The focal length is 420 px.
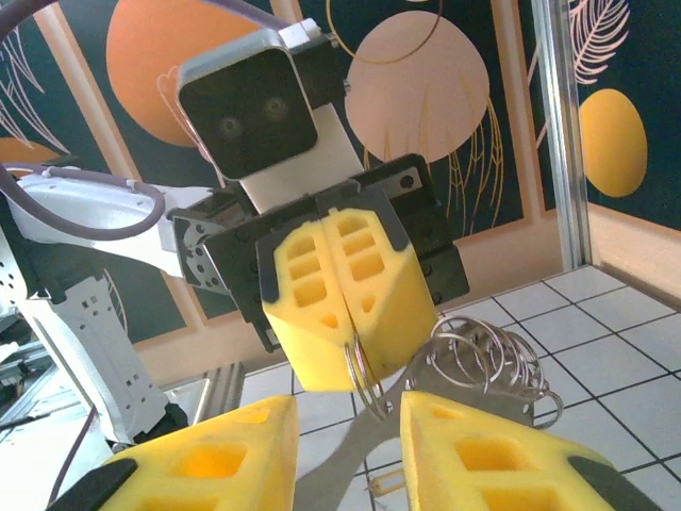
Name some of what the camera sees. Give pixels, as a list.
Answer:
- coiled rings (490, 361)

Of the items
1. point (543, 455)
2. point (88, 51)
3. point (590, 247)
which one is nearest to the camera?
point (543, 455)

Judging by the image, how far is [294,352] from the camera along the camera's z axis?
0.127 m

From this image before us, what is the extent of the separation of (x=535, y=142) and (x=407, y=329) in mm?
783

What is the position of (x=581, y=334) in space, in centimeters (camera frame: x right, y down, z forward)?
(36.7, 11.4, 63.4)

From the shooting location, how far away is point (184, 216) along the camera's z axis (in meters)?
0.287

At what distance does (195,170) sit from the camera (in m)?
0.735

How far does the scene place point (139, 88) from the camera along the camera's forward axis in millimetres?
680

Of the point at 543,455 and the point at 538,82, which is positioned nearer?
the point at 543,455

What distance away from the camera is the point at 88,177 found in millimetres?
368

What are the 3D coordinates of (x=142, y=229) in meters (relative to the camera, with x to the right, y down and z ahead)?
(-0.146, -0.022, 0.308)

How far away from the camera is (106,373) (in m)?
0.451

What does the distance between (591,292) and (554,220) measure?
17.5 cm

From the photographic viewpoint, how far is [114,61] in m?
0.663

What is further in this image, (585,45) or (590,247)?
(590,247)

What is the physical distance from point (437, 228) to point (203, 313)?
28.57 inches

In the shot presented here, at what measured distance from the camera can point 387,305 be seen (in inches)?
4.55

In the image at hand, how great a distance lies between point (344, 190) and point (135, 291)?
75.0cm
